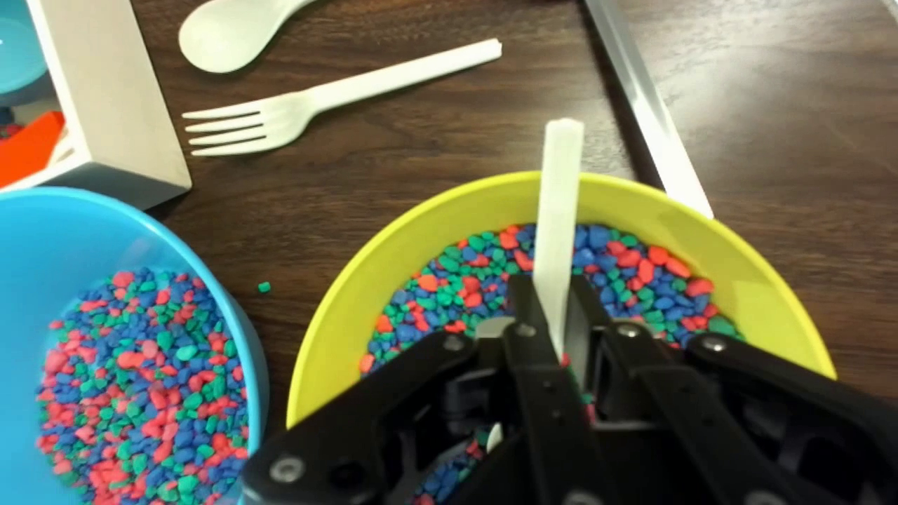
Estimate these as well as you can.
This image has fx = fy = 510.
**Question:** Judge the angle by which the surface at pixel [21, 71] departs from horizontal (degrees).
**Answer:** 20

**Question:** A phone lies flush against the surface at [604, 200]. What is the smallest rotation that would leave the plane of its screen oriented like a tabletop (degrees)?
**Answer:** 67

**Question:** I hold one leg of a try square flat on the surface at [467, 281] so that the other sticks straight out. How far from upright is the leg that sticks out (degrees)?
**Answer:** 17

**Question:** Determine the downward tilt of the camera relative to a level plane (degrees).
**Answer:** 81

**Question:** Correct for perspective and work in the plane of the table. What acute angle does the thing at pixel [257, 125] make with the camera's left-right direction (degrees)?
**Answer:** 11

